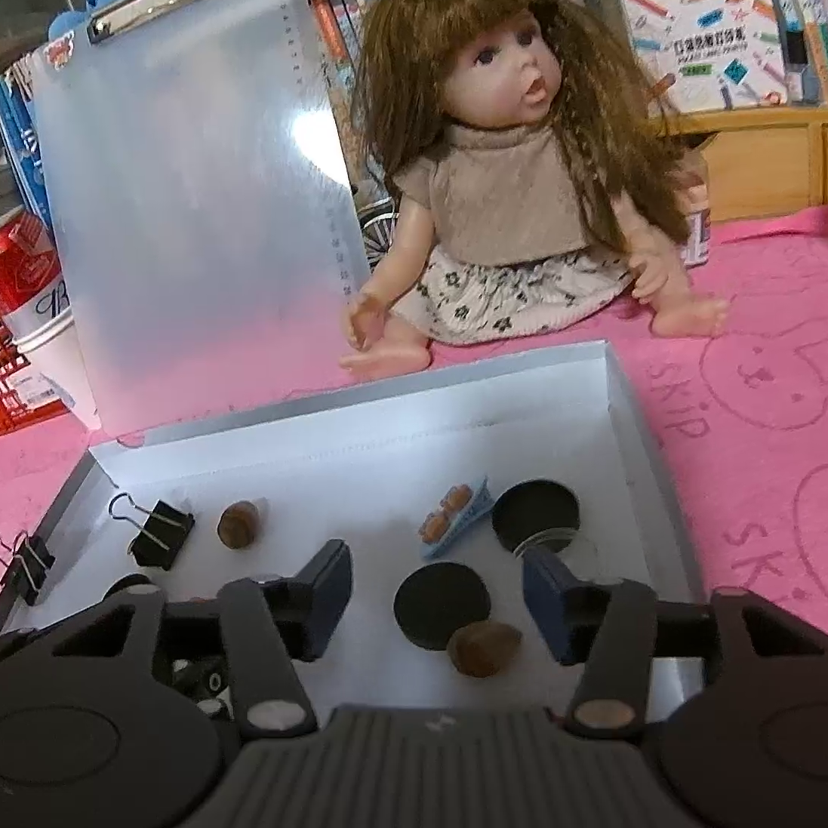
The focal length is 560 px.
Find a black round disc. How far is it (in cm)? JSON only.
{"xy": [442, 596], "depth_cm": 19.2}
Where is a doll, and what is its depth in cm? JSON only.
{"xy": [509, 130], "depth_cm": 26.9}
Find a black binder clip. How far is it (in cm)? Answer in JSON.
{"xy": [166, 528], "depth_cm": 25.2}
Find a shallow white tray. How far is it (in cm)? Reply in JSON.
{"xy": [358, 463], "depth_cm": 26.4}
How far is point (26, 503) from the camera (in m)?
0.339
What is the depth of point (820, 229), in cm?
33.1
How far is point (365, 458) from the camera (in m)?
0.265
